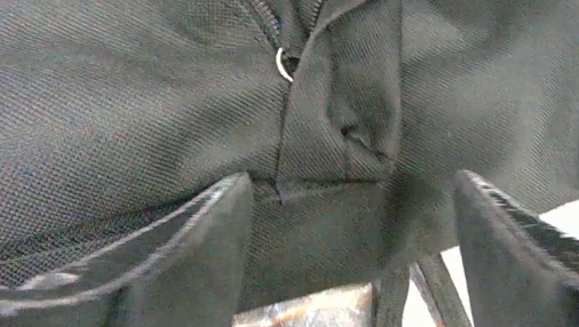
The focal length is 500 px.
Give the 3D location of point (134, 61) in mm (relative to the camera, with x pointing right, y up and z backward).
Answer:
(-41, 28, -137)

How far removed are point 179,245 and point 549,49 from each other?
13.4 cm

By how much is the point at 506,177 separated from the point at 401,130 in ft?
0.125

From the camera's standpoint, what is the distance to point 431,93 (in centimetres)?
15.5

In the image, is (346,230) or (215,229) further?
(346,230)

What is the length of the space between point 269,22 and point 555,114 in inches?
3.94

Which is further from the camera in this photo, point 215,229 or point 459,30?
point 459,30

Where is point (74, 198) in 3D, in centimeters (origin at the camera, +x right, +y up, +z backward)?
(-5.1, -0.8, -12.8)

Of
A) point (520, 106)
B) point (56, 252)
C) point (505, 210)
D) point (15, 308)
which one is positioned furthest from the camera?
point (520, 106)

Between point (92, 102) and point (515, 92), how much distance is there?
125mm

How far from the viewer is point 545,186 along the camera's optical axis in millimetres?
155

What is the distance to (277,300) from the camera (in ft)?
0.487

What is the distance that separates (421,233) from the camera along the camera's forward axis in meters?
0.154

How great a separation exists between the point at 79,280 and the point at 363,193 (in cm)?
8.8

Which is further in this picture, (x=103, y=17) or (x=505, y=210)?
(x=103, y=17)

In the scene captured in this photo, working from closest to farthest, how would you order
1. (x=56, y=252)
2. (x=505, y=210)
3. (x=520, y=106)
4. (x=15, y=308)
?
(x=15, y=308) < (x=505, y=210) < (x=56, y=252) < (x=520, y=106)

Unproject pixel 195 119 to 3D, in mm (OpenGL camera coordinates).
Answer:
(-23, 11, -129)

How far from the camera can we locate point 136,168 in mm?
129

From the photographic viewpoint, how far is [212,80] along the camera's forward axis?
13.1cm

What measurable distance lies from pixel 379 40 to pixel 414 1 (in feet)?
0.084

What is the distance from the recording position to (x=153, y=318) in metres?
0.083

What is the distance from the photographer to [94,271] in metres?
0.084

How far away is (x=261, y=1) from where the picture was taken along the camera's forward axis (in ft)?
0.430
